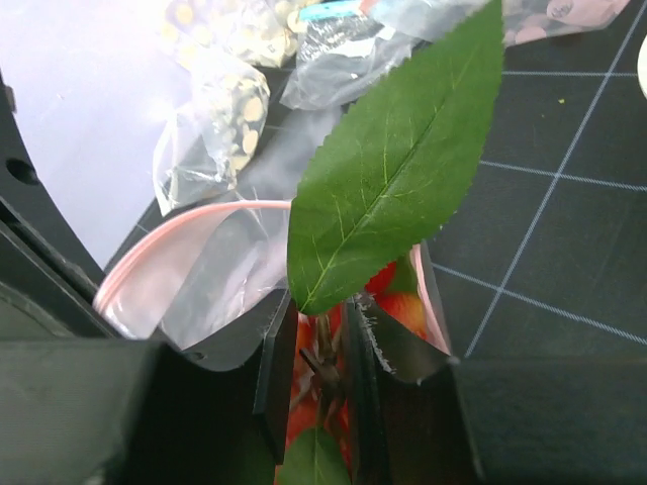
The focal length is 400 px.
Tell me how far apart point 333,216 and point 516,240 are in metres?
0.26

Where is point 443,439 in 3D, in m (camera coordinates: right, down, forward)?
(0.012, 0.020, 0.039)

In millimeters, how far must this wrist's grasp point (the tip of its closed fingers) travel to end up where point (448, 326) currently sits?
189

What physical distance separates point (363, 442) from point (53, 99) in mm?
657

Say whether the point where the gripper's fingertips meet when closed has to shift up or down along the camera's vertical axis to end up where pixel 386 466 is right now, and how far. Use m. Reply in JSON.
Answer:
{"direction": "down", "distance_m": 0.020}

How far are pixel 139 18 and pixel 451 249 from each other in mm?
580

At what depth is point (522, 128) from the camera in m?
0.35

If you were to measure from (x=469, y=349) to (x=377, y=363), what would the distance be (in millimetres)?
245

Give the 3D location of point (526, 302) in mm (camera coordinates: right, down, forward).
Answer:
(145, 44, 284)

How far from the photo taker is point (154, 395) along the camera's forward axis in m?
0.04

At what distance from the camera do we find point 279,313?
10.3cm

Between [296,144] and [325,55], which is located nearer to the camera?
[296,144]

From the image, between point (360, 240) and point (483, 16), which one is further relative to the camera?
point (360, 240)

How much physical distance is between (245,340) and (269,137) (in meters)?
0.49

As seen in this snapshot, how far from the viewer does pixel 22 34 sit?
50.9 centimetres

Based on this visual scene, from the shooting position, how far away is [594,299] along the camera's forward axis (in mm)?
263

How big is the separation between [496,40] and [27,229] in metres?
0.11

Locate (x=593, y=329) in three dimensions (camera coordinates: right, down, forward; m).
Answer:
(0.175, 0.057, 0.256)

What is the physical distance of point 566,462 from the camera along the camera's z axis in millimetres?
29

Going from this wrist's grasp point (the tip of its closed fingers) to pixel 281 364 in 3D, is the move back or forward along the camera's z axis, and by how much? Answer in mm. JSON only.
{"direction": "back", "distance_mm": 48}

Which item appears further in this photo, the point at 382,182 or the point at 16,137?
the point at 16,137

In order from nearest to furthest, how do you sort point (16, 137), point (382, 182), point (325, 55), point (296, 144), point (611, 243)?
point (382, 182)
point (16, 137)
point (611, 243)
point (296, 144)
point (325, 55)

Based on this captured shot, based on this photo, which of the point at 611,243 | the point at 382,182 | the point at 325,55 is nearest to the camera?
the point at 382,182

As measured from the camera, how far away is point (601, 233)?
28.1cm

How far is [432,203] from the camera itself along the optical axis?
0.09 metres

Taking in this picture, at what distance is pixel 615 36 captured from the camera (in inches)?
13.80

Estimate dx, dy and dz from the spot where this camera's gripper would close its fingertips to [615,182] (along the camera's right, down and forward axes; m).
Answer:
(0.219, -0.062, 0.142)
